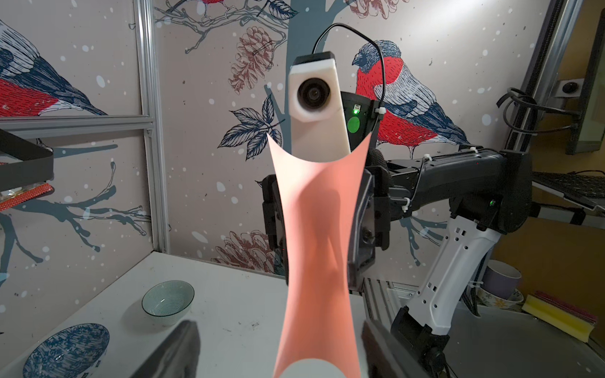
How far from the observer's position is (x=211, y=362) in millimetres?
483

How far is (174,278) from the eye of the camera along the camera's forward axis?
70.0cm

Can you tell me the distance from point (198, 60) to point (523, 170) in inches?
30.25

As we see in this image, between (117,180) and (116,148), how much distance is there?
9.0 centimetres

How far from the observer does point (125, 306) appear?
0.58 meters

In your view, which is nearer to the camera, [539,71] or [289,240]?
[289,240]

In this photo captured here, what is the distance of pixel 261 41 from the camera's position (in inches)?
26.15

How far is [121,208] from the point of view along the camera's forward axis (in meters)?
0.71

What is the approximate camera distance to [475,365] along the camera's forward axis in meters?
0.57

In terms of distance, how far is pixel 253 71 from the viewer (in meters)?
0.69

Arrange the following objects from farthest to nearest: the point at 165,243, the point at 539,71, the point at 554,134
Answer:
1. the point at 165,243
2. the point at 554,134
3. the point at 539,71

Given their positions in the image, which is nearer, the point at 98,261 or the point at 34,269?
the point at 34,269

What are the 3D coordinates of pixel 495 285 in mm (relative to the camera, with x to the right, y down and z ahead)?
(553, 262, 748)

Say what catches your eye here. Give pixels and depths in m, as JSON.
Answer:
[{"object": "small bowl", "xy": [166, 302], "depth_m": 0.578}, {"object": "blue bowl", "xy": [65, 355], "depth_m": 0.427}]

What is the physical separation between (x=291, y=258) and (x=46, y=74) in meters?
0.67

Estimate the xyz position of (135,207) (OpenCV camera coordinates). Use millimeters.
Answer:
(-559, 58, 769)

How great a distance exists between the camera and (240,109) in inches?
28.24

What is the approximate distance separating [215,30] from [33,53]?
0.40 meters
